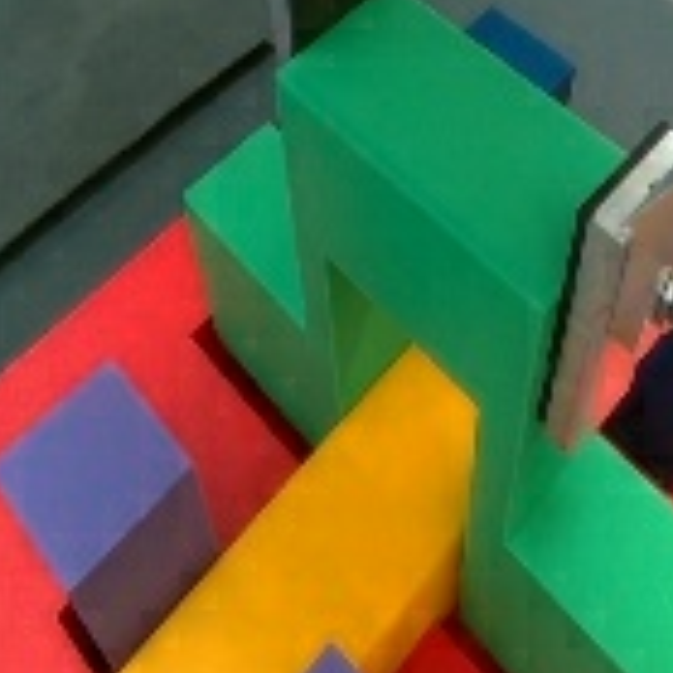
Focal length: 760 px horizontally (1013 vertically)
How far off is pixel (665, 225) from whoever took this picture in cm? 10.2 centimetres.
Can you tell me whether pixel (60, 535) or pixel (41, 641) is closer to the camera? Pixel (60, 535).
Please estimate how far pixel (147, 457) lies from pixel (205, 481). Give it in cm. 6.2 centimetres.
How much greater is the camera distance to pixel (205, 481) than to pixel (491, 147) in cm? 8.8 centimetres.
